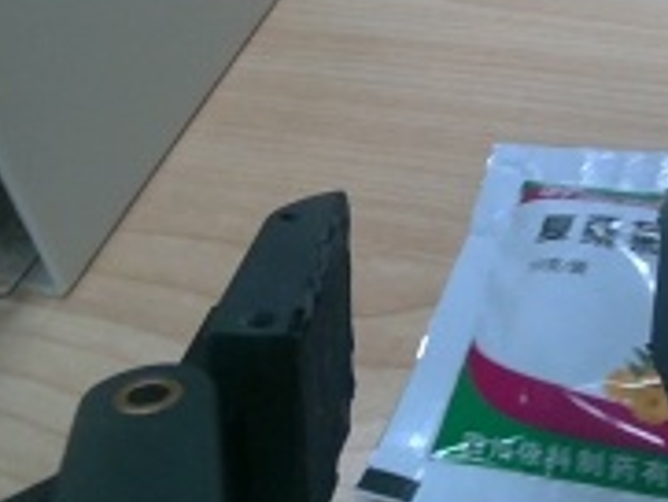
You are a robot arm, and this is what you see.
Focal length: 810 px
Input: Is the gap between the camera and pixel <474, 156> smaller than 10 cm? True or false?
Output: False
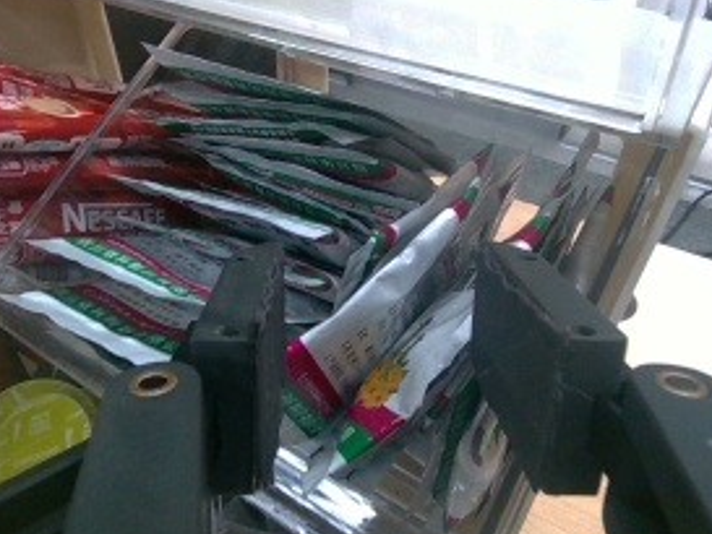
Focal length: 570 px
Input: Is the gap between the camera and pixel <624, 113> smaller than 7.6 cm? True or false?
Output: False
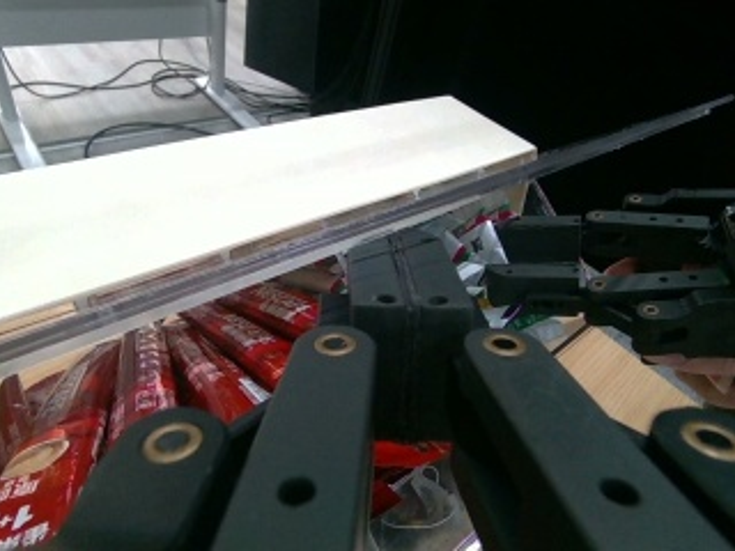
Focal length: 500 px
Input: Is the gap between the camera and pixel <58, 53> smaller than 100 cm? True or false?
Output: False
